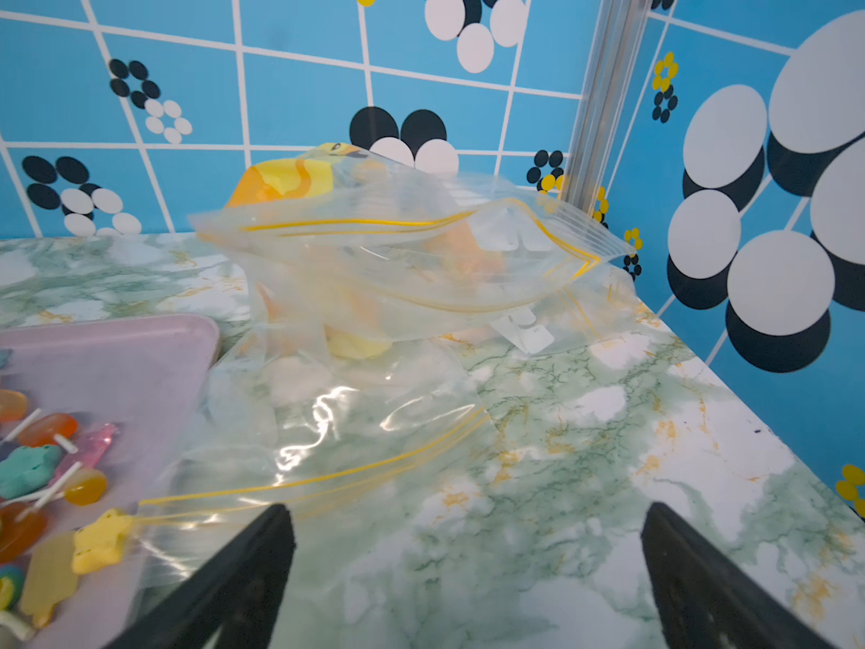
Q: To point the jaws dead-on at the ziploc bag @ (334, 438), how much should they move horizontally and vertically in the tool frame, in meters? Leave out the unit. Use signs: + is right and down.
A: [-0.073, 0.067]
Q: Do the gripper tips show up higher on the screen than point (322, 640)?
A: yes
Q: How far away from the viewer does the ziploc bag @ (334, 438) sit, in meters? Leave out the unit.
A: 0.213
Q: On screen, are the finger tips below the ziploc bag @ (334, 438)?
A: yes
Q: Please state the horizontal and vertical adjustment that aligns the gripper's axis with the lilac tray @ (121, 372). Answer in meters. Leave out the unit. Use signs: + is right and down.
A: [-0.219, 0.046]
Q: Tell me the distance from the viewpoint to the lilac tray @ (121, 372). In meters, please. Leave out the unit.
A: 0.234
